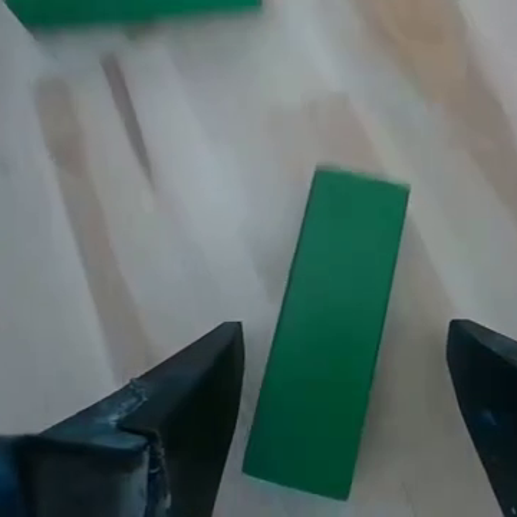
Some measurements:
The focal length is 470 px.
To land the fingertips on the green block at column 332, row 329, translate the gripper 5 mm to the left, 5 mm up and 2 mm back.
